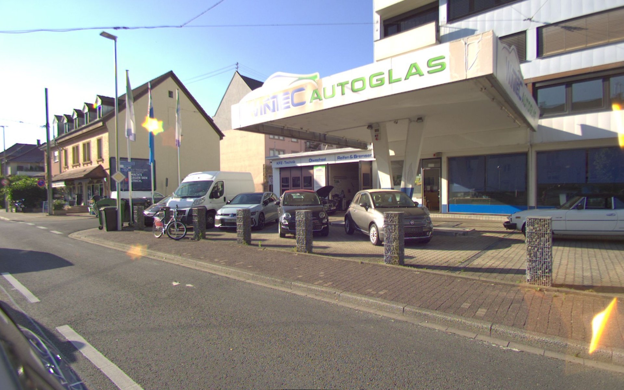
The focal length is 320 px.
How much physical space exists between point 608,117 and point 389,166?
827cm

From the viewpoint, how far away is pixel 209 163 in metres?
35.1

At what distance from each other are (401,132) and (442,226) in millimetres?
4949

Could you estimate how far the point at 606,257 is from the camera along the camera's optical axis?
21.3ft

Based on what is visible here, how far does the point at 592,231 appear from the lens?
810 cm

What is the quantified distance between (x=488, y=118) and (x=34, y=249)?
16.1 m

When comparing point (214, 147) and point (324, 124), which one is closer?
point (324, 124)

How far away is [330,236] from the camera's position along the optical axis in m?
10.7

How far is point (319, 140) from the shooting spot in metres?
14.6

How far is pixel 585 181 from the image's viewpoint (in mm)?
13103

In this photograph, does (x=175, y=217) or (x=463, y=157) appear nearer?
(x=175, y=217)

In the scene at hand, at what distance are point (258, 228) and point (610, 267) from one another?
9828 mm

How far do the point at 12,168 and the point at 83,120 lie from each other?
124ft

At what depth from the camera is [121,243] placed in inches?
413

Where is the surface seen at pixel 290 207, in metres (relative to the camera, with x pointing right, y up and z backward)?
(-0.54, -0.42, -10.51)

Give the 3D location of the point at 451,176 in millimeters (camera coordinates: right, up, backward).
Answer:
(7275, 865, -16359)

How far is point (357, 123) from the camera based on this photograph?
40.8ft

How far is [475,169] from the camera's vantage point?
15.6m

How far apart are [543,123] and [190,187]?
15517 millimetres

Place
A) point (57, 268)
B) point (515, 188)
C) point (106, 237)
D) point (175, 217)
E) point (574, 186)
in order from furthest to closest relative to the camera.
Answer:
point (515, 188)
point (574, 186)
point (106, 237)
point (175, 217)
point (57, 268)

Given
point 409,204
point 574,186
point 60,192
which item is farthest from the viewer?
point 60,192

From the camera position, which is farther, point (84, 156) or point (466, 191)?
point (84, 156)

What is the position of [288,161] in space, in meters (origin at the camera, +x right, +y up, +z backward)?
(-1.38, 2.33, -24.08)
